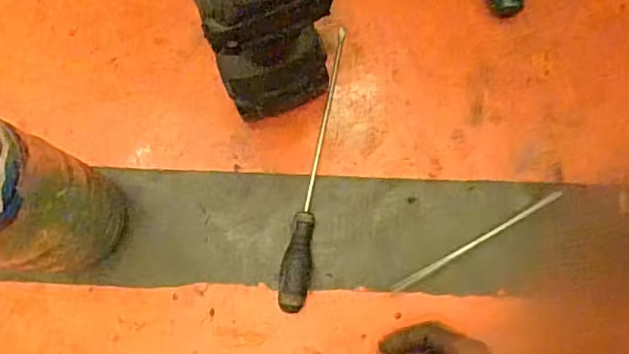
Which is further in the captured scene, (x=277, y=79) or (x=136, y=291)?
(x=136, y=291)

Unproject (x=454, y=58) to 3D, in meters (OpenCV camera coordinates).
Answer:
(0.122, -0.103, 0.510)

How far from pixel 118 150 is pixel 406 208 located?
25.0cm

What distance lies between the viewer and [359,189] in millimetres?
496

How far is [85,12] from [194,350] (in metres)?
0.317

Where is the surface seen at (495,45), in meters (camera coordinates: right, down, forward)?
(0.158, -0.115, 0.512)

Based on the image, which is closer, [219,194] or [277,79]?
[277,79]

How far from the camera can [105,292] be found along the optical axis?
0.483 metres

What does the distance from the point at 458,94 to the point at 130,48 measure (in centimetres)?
29.2

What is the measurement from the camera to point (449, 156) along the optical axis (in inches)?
19.50

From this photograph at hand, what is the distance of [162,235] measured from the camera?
49.5 centimetres

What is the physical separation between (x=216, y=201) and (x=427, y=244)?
0.180 metres

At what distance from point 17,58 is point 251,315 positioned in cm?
31.3

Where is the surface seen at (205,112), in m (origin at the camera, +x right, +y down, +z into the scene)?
(-0.095, -0.056, 0.512)

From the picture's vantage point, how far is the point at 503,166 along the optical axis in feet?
1.611

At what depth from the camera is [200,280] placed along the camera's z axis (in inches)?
19.30

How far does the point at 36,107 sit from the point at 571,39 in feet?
1.551

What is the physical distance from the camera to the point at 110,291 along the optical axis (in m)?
0.483

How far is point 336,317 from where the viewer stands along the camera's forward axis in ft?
1.553

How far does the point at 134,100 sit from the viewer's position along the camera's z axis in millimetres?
512
